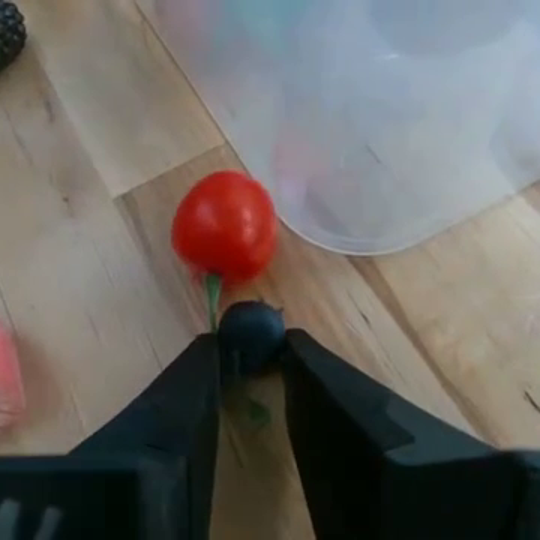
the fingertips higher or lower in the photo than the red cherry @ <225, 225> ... lower
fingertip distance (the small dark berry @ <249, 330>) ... 0.009m
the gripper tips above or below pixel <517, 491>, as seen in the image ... above
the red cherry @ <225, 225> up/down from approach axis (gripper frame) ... 0.028m up
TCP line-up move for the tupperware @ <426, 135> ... 0.048m to the right, then 0.044m up
